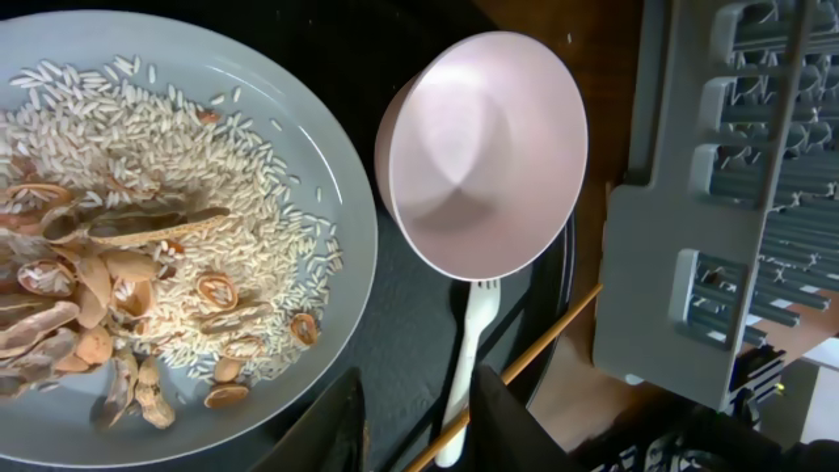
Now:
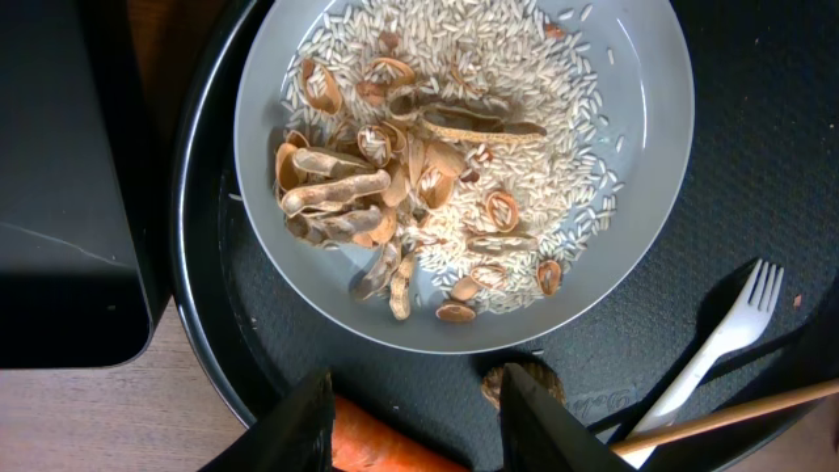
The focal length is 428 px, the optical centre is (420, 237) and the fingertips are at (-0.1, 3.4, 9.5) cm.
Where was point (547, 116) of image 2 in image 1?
[233, 193]
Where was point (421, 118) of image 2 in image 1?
[87, 235]
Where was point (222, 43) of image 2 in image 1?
out of view
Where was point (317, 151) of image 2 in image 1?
out of view
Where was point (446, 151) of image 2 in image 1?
[127, 259]
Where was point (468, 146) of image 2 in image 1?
[153, 245]
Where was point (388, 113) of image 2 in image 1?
[46, 240]
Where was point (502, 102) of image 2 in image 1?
[178, 195]
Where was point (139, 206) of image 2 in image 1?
out of view
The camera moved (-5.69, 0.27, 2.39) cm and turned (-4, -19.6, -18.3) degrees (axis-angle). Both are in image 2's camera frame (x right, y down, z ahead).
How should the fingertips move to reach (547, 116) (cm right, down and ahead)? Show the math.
In image 1: (233, 193)
Lens distortion: small
Corrected for the turn = (233, 193) rotated by (4, 19.6, 18.3) degrees = (412, 136)
Shift in x = 412 - 547 = -135 px
Pixels from centre = 412 - 420 = -8 px
Depth = (focal length * move right - pixels from centre * move ahead) / shift = (428 * (-5.69) - (-8) * 2.39) / (-135) = (-2435.32 - (-19.12)) / (-135) = -2416.2 / (-135) = 17.9 cm
Right of the camera = (x - centre x) * depth / focal length = (547 - 420) * 17.9 / 428 = 5.3 cm
Down from the camera = (y - centre y) * depth / focal length = (116 - 237) * 17.9 / 428 = -5.1 cm
Offset = (right, down, depth) - fingertips = (5.3, -5.1, 17.9) - (-0.1, 3.4, 9.5) = (5.4, -8.5, 8.4) cm
If I closed now, would that point be between the fingertips? no
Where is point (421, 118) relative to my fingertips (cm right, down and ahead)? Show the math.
In image 1: (87, 235)
Lens distortion: small
Corrected for the turn = (87, 235) rotated by (4, 19.6, 18.3) degrees = (293, 141)
Shift in x = 293 - 421 = -128 px
Pixels from centre = 293 - 420 = -127 px
Depth = (focal length * move right - pixels from centre * move ahead) / shift = (428 * (-5.69) - (-127) * 2.39) / (-128) = (-2435.32 - (-303.53)) / (-128) = -2131.79 / (-128) = 16.7 cm
Right of the camera = (x - centre x) * depth / focal length = (421 - 420) * 16.7 / 428 = 0.0 cm
Down from the camera = (y - centre y) * depth / focal length = (118 - 237) * 16.7 / 428 = -4.6 cm
Offset = (right, down, depth) - fingertips = (0.0, -4.6, 16.7) - (-0.1, 3.4, 9.5) = (0.1, -8.0, 7.2) cm
If I closed now, would that point be between the fingertips? no
